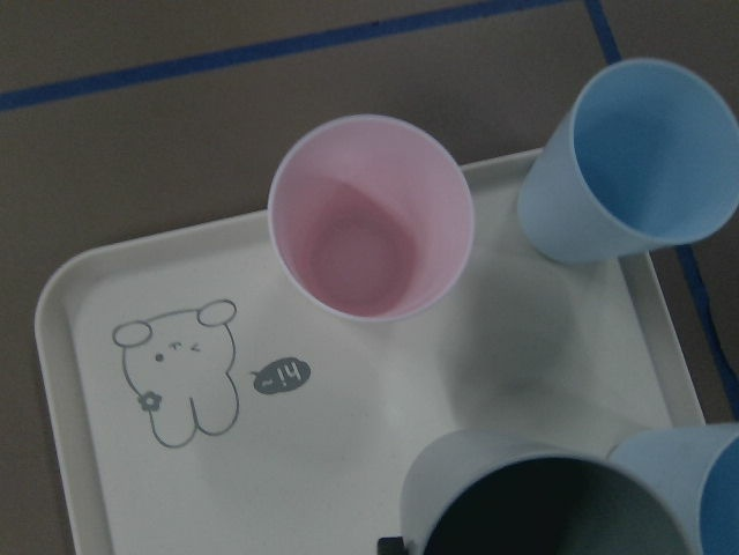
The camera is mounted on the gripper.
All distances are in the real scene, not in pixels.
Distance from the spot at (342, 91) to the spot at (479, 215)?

About 102 millimeters.

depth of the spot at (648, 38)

About 326 millimeters.

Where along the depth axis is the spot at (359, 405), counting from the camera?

About 268 millimeters.

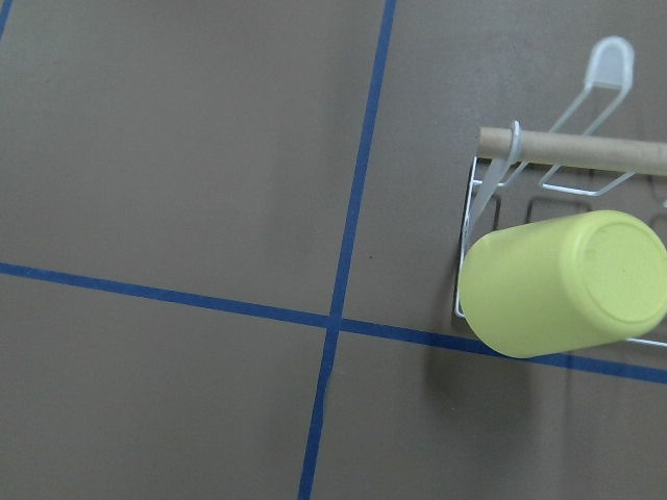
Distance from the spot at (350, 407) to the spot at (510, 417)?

About 117 millimeters.

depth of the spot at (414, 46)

About 417 millimeters.

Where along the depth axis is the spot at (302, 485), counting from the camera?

About 364 millimeters.

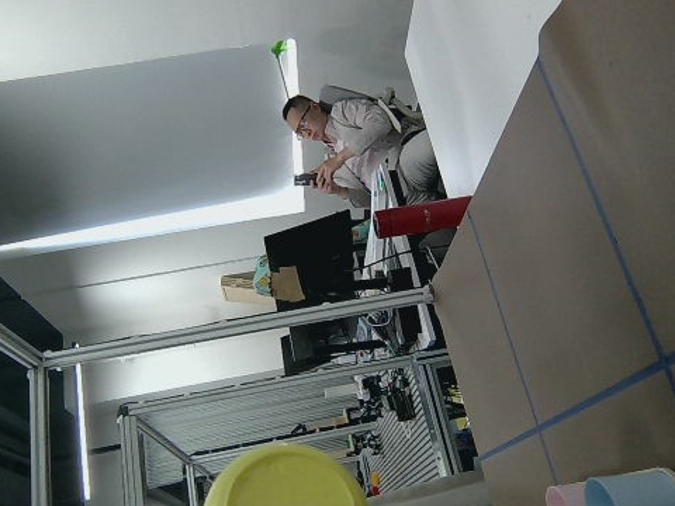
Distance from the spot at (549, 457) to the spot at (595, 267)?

About 382 millimeters.

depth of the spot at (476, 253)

About 1189 millimeters.

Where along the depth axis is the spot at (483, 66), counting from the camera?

About 1281 millimeters.

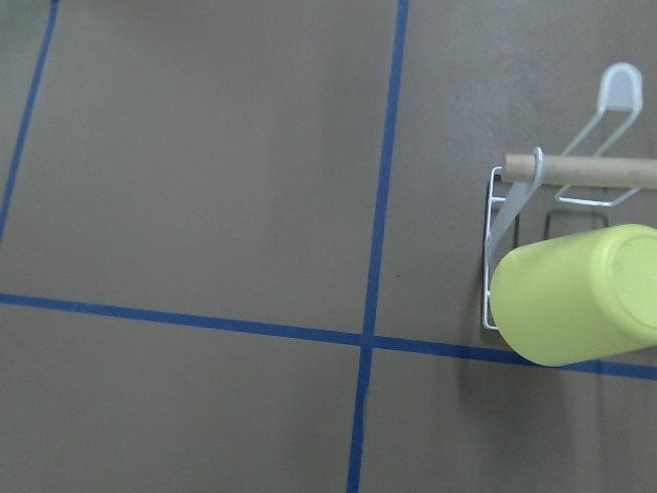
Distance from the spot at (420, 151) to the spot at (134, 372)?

About 325 millimeters.

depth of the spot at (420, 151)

About 422 millimeters.

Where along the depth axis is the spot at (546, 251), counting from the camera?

About 260 millimeters.

